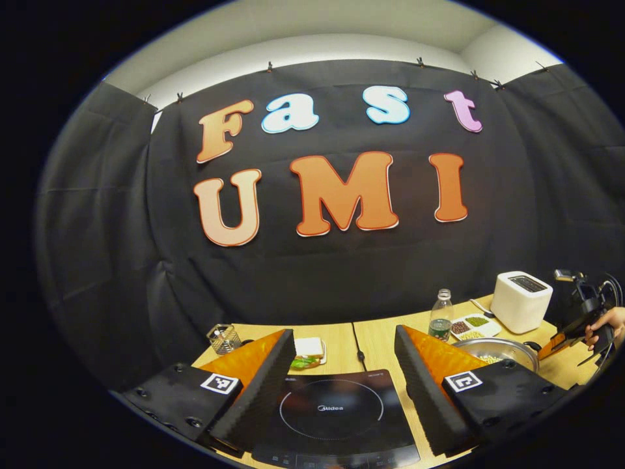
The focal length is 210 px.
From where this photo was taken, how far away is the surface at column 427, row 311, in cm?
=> 66.4
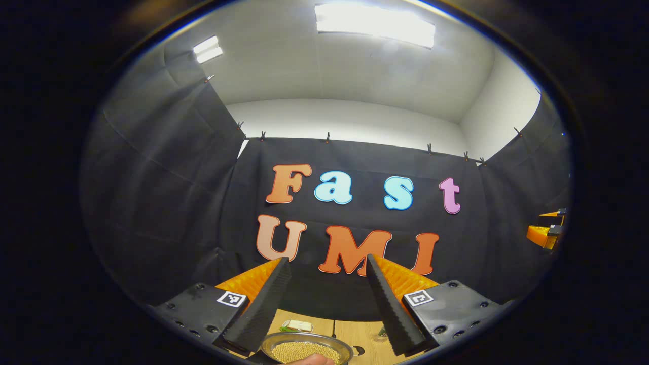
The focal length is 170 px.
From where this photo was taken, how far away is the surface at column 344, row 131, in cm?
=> 190.6
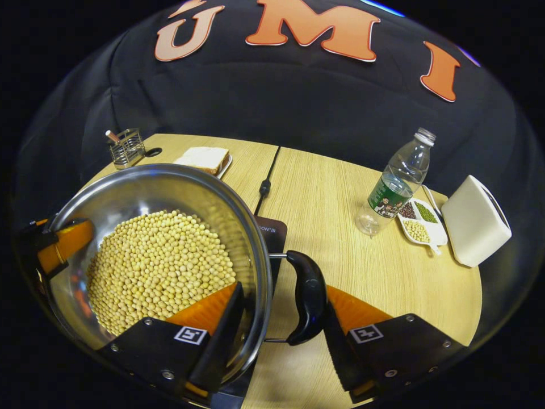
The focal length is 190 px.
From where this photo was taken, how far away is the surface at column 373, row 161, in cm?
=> 51.2
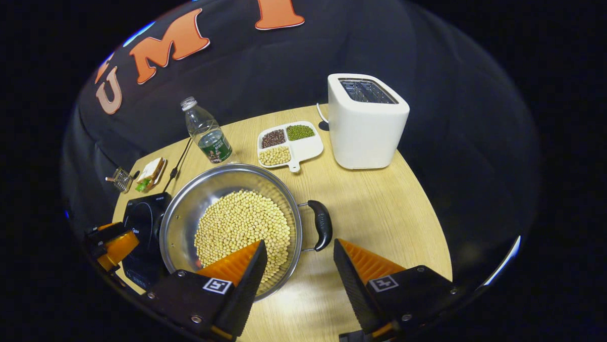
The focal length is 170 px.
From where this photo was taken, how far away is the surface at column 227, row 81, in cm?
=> 42.3
